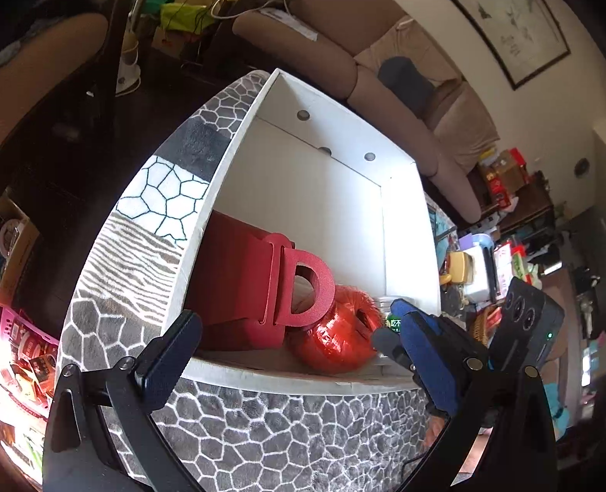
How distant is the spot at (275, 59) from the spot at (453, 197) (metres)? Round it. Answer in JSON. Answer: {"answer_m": 1.24}
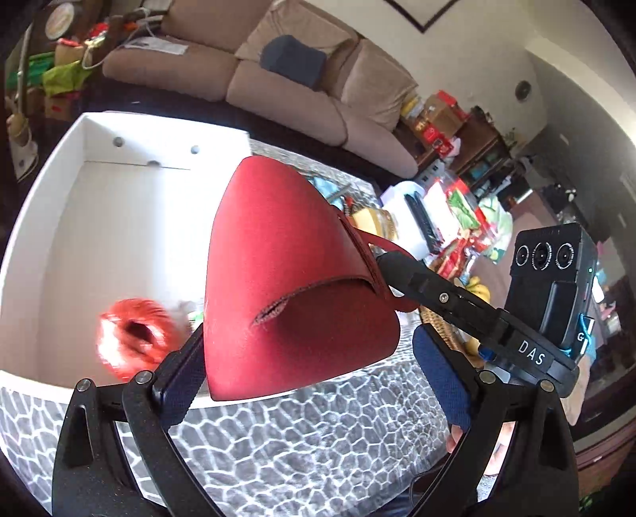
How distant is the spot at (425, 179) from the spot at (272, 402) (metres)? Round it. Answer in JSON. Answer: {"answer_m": 2.16}
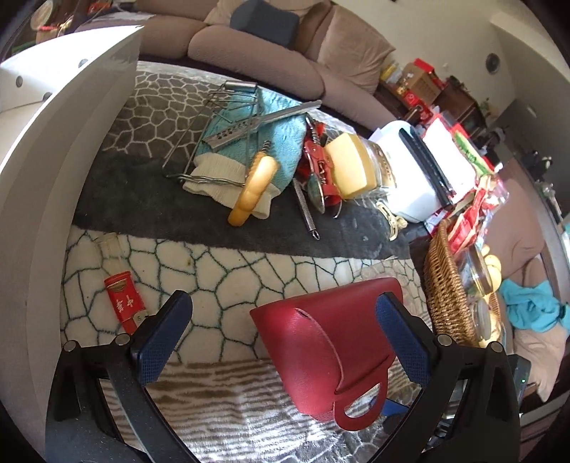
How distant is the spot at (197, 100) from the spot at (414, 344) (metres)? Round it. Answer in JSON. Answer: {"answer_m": 0.38}
